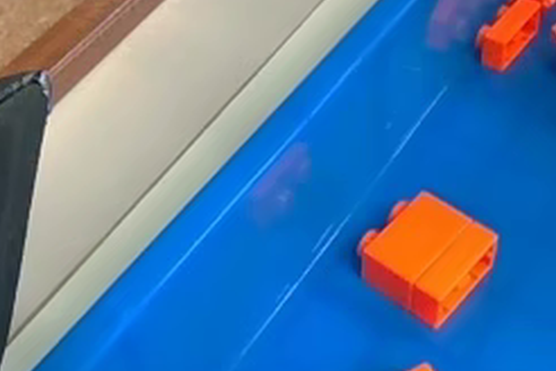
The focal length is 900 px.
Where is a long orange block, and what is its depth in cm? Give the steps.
Pixel: (435, 254)
Endpoints: (394, 301), (456, 210)
Size in the image = sqrt((456 - 394)**2 + (301 - 210)**2) = 110 px
Actual size ~ 3.2 cm
Distance = focal length * actual size / size in the image = 900 * 3.2 / 110 = 26.2 cm
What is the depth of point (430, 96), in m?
0.31
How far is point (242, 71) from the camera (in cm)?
33.0
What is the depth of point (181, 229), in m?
0.20
